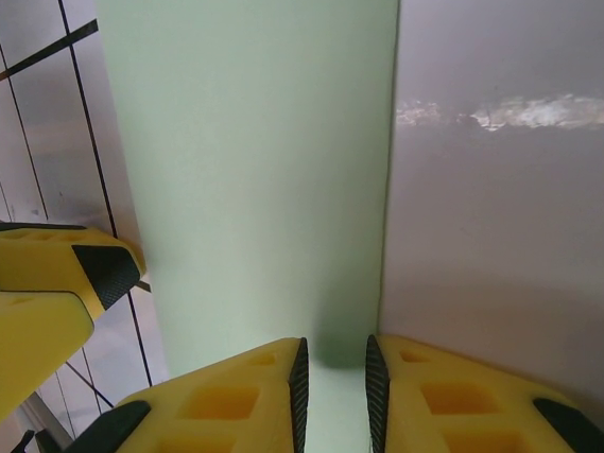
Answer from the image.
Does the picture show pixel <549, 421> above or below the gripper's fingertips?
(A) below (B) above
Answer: (A) below
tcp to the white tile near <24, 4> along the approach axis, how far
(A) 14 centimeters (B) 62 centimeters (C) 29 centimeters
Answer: (A) 14 centimeters
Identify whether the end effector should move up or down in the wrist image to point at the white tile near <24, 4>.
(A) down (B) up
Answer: (B) up
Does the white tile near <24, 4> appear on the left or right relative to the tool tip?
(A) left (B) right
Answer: (A) left
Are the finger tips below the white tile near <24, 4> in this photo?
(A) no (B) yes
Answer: (B) yes
